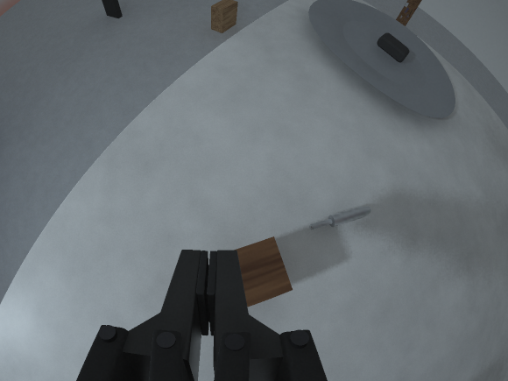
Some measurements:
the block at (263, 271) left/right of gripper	right
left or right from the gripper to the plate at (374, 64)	right
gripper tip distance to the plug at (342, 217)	5 in
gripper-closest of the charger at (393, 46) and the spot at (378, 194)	the spot at (378, 194)
